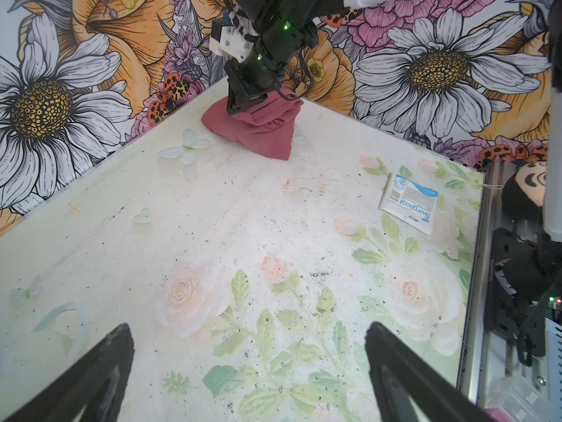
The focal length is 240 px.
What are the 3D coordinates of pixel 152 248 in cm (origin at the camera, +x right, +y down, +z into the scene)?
(-22.4, 6.1, 38.8)

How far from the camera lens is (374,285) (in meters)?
0.41

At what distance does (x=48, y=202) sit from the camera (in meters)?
0.40

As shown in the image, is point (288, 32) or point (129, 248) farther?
point (129, 248)

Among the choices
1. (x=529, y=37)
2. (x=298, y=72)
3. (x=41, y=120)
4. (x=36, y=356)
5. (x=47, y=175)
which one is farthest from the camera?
(x=298, y=72)

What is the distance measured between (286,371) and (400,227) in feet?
1.04

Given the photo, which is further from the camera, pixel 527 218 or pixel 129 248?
pixel 527 218

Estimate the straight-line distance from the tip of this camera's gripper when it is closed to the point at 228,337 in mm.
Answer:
280

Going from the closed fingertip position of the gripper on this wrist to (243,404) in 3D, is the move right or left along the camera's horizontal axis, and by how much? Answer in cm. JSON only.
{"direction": "left", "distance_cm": 3.6}

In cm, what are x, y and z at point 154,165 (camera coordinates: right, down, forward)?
(-27.8, -9.4, 48.3)

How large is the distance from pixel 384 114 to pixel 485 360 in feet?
1.78

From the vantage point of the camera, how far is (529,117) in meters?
0.56

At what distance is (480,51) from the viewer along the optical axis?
20.46 inches

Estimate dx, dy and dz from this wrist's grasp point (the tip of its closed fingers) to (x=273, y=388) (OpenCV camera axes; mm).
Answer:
(0, 168, 222)

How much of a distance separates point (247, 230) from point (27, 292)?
355mm

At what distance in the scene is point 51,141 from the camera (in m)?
0.39

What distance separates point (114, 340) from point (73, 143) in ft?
1.73

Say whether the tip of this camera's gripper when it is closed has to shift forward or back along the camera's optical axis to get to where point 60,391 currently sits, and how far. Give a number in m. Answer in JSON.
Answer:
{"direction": "back", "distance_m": 0.037}

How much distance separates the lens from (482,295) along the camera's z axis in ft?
1.42

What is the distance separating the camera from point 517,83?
1.739 feet

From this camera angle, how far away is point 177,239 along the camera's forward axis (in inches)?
15.86

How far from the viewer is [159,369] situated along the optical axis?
1.000 feet

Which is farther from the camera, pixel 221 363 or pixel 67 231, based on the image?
pixel 67 231

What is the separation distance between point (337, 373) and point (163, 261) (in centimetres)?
30.3

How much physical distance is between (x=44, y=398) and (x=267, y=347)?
316 millimetres

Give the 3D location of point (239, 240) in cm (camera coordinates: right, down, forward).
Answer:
(-7.8, 4.8, 42.0)

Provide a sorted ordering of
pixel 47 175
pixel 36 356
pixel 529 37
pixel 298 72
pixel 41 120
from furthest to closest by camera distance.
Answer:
pixel 298 72 > pixel 529 37 > pixel 47 175 > pixel 41 120 > pixel 36 356
